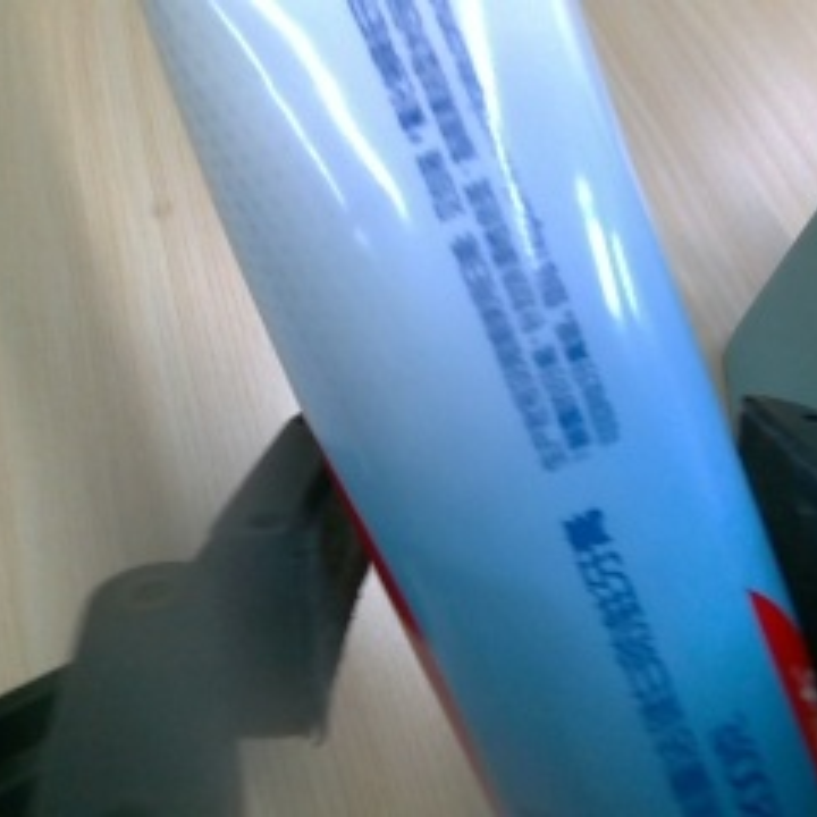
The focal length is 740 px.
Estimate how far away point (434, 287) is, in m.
0.07
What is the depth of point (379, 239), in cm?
6.6
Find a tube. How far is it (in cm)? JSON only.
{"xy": [403, 127], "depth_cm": 6.4}
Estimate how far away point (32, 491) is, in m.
0.15
